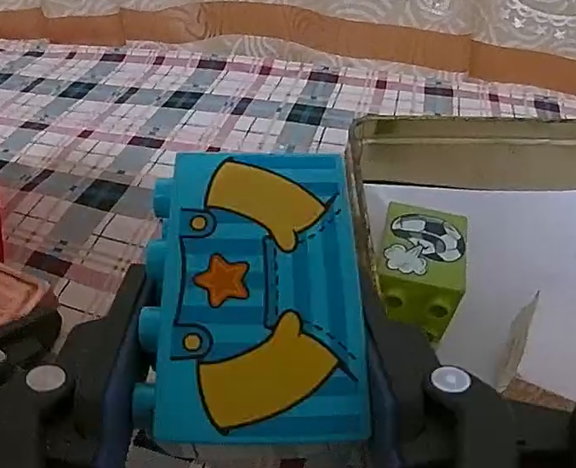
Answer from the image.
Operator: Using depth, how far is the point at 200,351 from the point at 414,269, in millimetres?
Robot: 100 millimetres
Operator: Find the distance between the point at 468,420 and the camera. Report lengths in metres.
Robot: 0.074 metres
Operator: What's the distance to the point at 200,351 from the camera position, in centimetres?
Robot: 9.3 centimetres
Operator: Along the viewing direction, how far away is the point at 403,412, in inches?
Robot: 3.1 inches
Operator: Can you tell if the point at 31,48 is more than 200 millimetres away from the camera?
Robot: Yes
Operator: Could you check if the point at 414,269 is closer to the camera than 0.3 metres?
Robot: Yes
